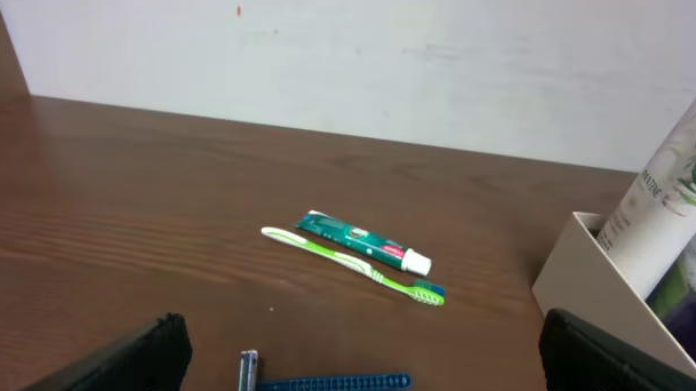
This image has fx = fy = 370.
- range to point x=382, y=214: 43.2 cm
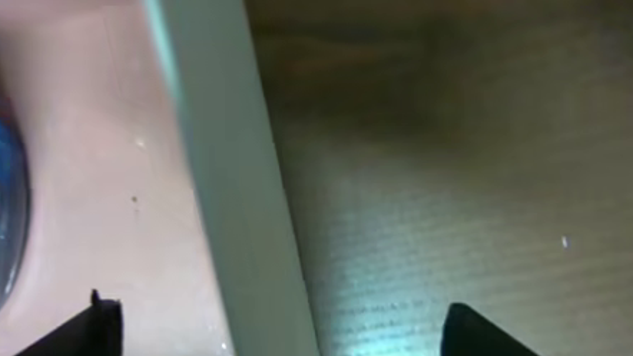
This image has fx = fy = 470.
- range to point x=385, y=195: 15.4 cm
